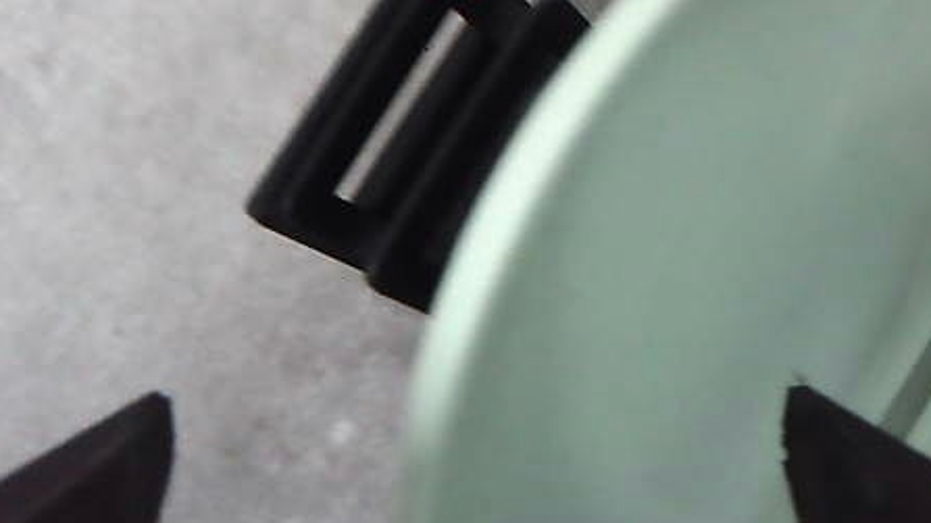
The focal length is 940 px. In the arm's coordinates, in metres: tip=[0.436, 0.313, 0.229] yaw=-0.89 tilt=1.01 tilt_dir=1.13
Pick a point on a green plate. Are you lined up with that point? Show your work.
Green plate: pixel (821, 161)
Going straight down, the gripper lands at: (482, 421)
Gap right in the picture ≈ 0.039 m
Gap up in the picture ≈ 0.050 m
Picture right, in the arm's axes = (cos(yaw), sin(yaw)) = (cos(-0.89), sin(-0.89)) = (0.629, -0.777)
Picture up, in the arm's axes = (-sin(yaw), cos(yaw)) = (0.777, 0.629)
Move = gap right · picture right + gap up · picture up = 0.039 · (0.629, -0.777) + 0.050 · (0.777, 0.629) = (0.063, 0.001) m
New position = tip + move = (0.436, 0.313) + (0.063, 0.001) = (0.499, 0.314) m
Length of the move = √(0.063² + 0.001²) = 0.063 m
Lined up (within 0.02 m)? 0.063 ≥ 0.02, so no
